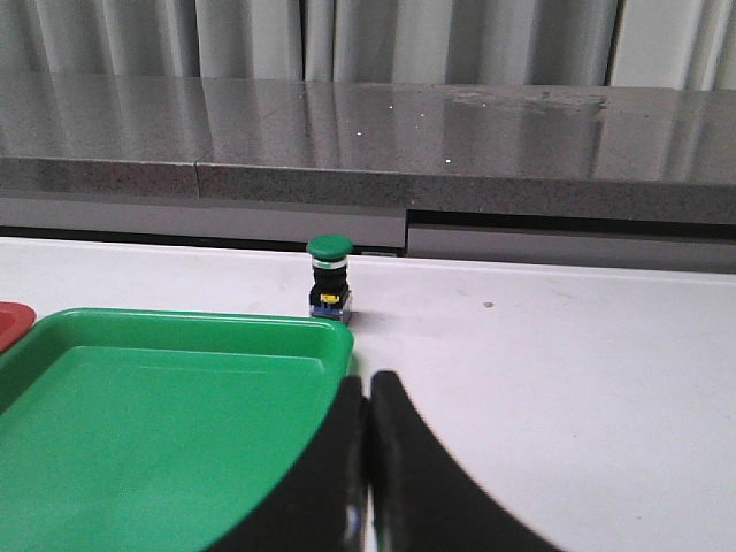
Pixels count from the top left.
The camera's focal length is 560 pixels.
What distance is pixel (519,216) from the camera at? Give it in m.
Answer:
Somewhere near 0.58m.
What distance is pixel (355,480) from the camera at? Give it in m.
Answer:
Somewhere near 0.08m.
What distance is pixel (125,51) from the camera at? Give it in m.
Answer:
Somewhere near 1.16m.
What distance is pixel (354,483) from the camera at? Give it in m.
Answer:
Somewhere near 0.08m.
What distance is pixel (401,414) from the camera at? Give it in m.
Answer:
Somewhere near 0.09m.
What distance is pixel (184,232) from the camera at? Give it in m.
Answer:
Somewhere near 0.64m.
